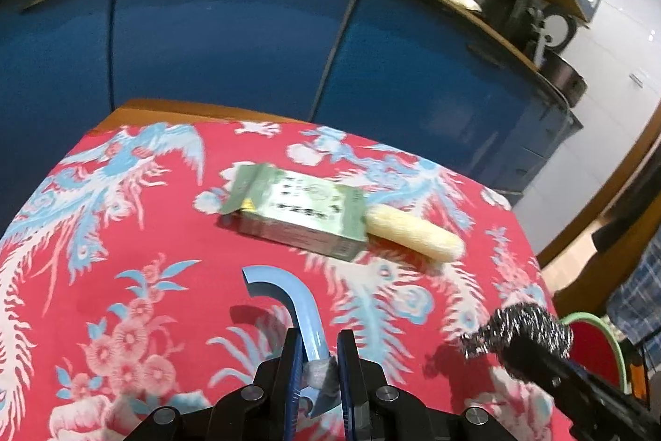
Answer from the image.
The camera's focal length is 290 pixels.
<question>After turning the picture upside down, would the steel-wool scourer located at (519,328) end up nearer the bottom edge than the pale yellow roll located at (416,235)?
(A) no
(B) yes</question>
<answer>A</answer>
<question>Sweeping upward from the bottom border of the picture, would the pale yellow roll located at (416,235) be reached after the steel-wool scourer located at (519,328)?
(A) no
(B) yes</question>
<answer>B</answer>
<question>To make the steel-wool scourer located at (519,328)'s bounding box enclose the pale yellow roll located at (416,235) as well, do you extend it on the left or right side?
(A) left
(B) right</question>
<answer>A</answer>
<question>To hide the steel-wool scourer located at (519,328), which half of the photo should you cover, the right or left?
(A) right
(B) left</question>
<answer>A</answer>
